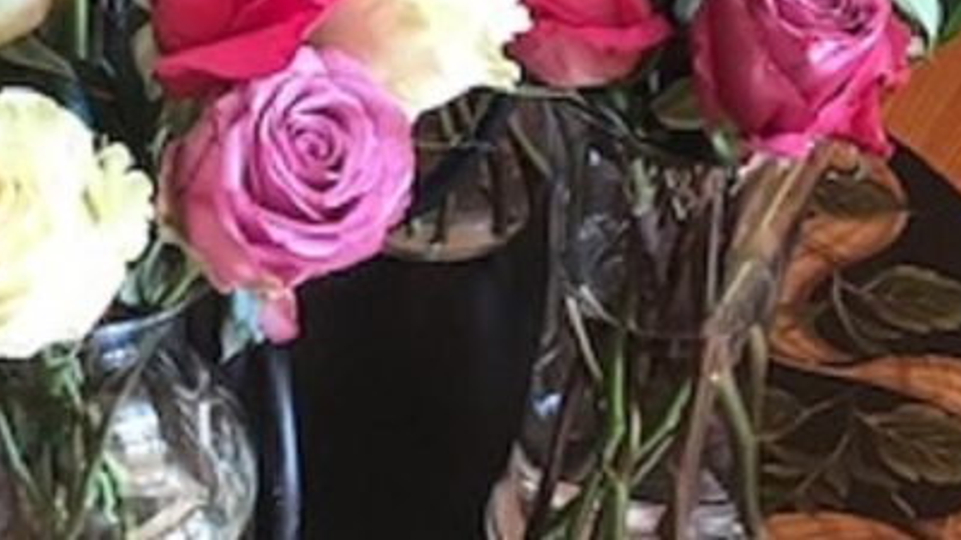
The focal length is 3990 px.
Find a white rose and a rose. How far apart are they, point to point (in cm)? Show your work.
White rose: pixel (8, 226), depth ≈ 113.2 cm
Rose: pixel (289, 181), depth ≈ 115.6 cm
Difference across the image ≈ 8.1 cm
Depth difference = 115.6 - 113.2 = 2.4 cm
Distance = √(difference across the image² + depth difference²) = √(8.1² + 2.4²) = 8.4 cm
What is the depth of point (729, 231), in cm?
131.6
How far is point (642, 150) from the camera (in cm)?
129.0
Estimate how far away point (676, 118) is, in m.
1.267
